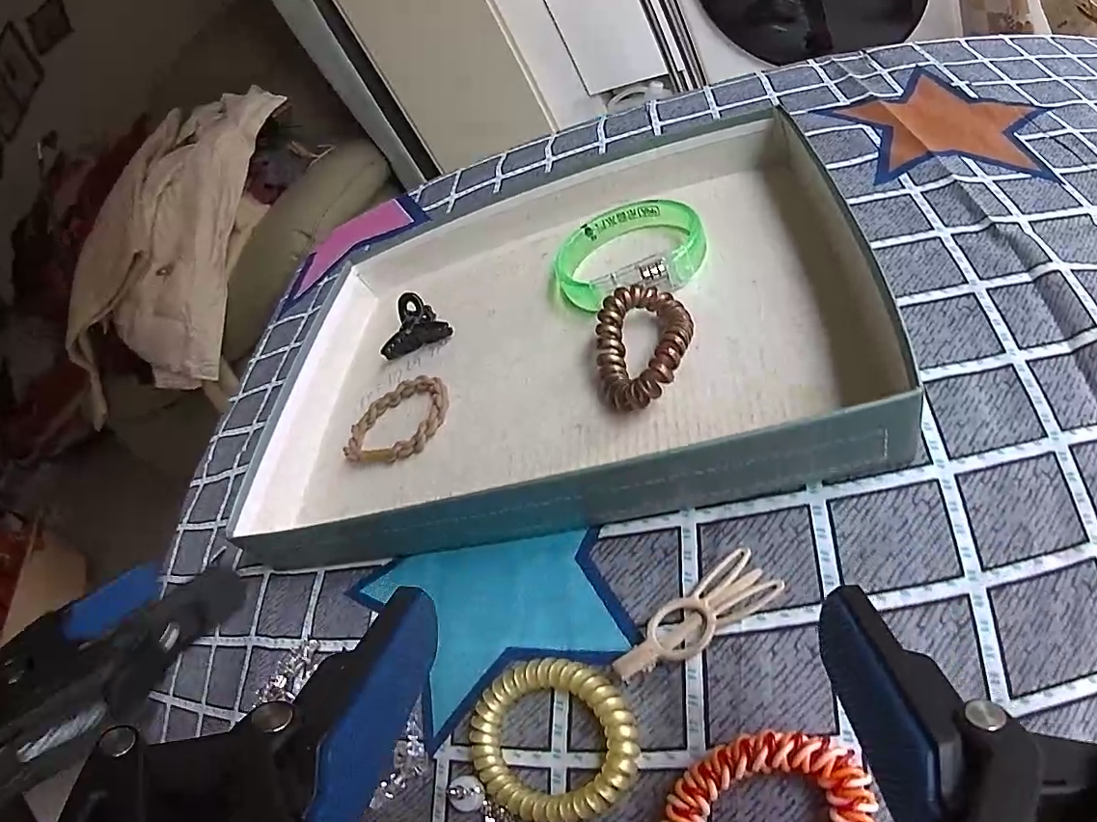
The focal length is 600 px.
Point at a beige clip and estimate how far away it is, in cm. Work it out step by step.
Location: (725, 598)
Endpoints: (621, 678), (761, 570)
Apparent span = √((761 − 621)² + (678 − 570)²) = 177 px
Actual span ≈ 5.4 cm
Distance from the camera = focal length × actual span / apparent span = 600 × 5.4 / 177 = 18.3 cm
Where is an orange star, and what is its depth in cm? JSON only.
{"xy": [933, 119], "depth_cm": 28.8}
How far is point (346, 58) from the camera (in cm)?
85.7
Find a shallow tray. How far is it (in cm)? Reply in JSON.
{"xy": [794, 385], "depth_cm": 21.2}
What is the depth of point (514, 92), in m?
0.926
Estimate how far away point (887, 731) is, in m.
0.076
